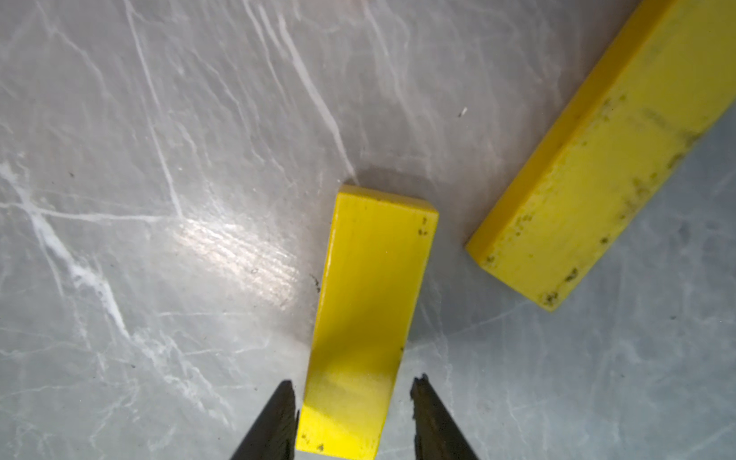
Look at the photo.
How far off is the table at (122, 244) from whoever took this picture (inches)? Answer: 4.0 inches.
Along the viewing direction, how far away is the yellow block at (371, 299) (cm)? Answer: Its depth is about 9.2 centimeters.
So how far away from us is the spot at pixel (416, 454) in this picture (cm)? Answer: The spot at pixel (416, 454) sits about 9.5 centimeters away.
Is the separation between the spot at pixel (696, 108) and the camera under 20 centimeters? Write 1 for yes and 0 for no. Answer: 1
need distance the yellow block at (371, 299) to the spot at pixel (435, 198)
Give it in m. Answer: roughly 0.036 meters
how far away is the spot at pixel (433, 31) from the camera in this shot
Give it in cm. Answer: Its depth is about 8.5 centimeters.
